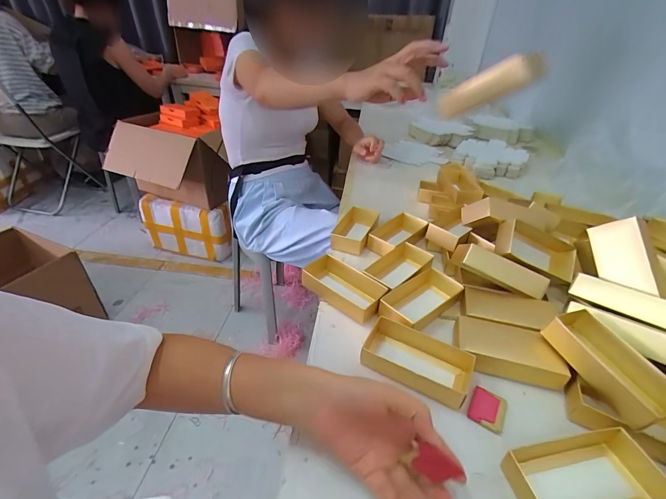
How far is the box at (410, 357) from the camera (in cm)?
36.3
